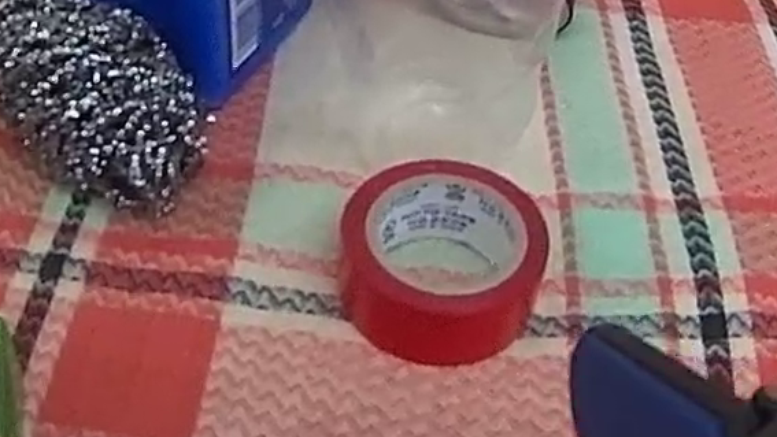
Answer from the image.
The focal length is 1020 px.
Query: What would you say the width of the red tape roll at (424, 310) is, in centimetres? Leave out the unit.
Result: 4.5
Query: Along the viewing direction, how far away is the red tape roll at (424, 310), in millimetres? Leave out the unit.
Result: 204
